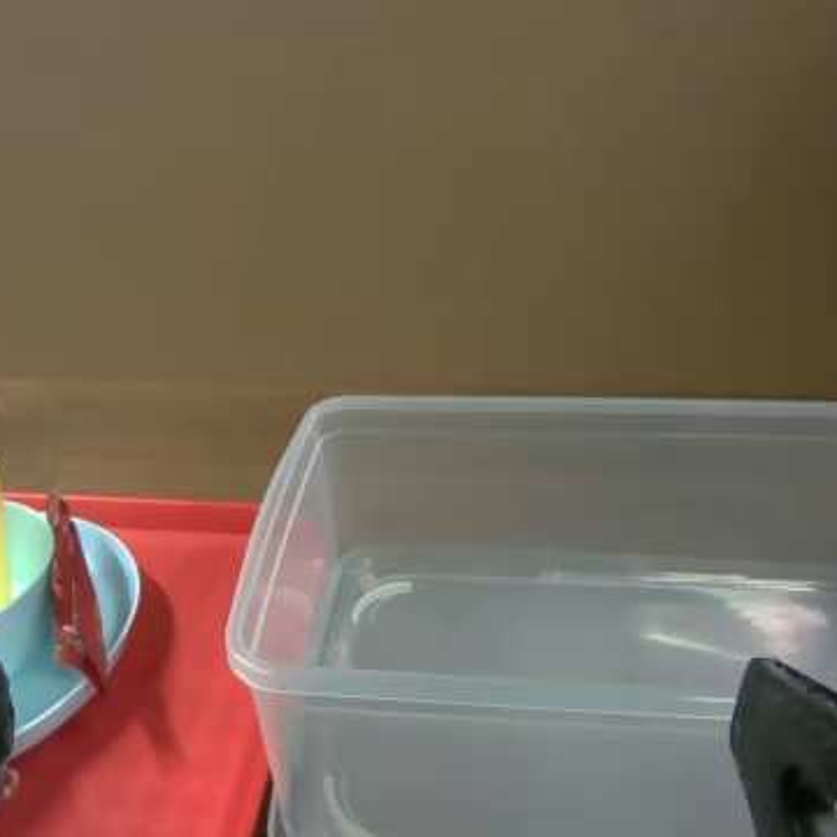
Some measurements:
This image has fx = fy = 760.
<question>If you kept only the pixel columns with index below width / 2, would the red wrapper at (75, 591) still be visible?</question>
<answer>Yes</answer>
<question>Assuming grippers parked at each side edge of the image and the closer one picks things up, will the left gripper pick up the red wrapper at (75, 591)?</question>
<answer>Yes</answer>
